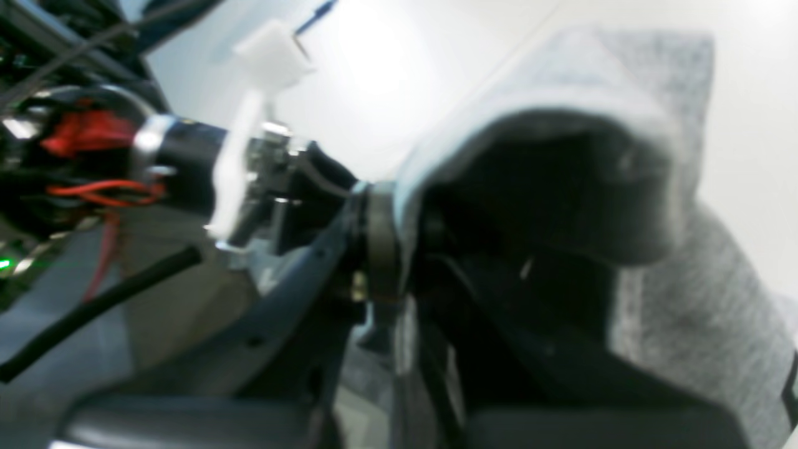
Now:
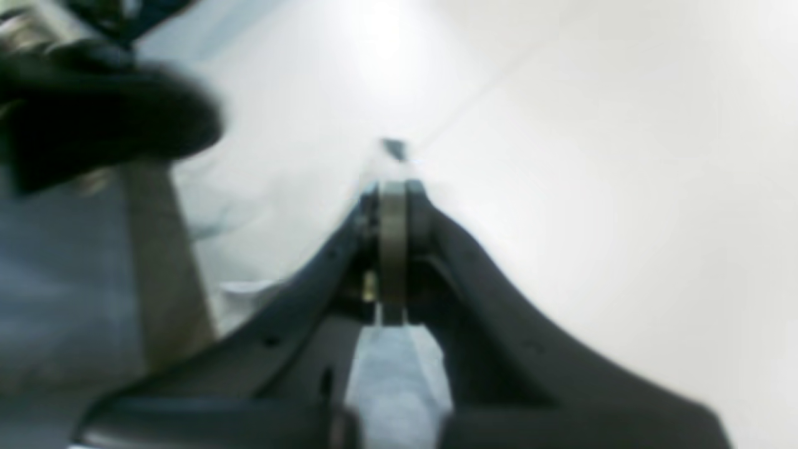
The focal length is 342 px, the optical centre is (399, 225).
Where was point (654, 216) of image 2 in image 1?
[711, 133]
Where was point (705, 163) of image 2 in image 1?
[751, 84]
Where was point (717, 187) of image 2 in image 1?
[765, 102]
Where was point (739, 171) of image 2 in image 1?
[783, 87]
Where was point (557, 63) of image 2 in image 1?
[596, 18]
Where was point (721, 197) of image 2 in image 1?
[770, 110]
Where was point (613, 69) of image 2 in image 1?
[650, 18]
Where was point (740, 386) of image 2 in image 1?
out of view
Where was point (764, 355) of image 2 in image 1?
out of view
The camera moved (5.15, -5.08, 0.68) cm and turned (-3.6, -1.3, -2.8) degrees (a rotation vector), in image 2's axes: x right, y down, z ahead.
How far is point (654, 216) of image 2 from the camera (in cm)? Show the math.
Match in image 1: (711, 133)
Lens distortion: small
Without the rotation = (711, 133) rotated by (3.6, 1.3, 2.8) degrees = (736, 124)
Parallax in y = 124 - 216 = -92 px
Pixels from centre = 124 - 225 = -101 px
Depth = (focal length · move down - pixels from centre · move ahead) / parallax = (342 · (-5.08) - (-101) · 0.68) / (-92) = (-1737.36 - (-68.68)) / (-92) = -1668.68 / (-92) = 18.1 cm
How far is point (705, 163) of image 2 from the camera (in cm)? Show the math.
Match in image 1: (751, 84)
Lens distortion: small
Without the rotation = (751, 84) rotated by (3.6, 1.3, 2.8) degrees = (785, 73)
Parallax in y = 73 - 163 = -90 px
Pixels from centre = 73 - 225 = -152 px
Depth = (focal length · move down - pixels from centre · move ahead) / parallax = (342 · (-5.08) - (-152) · 0.68) / (-90) = (-1737.36 - (-103.36)) / (-90) = -1634 / (-90) = 18.2 cm
